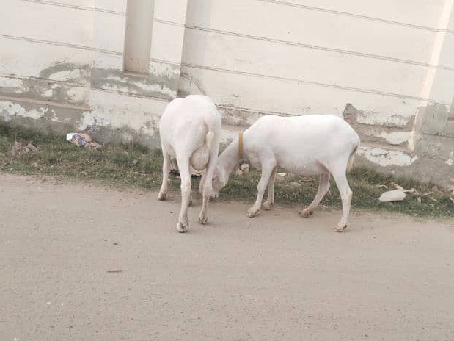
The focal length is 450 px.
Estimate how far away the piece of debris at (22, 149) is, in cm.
565.2
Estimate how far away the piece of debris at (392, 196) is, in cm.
605.5
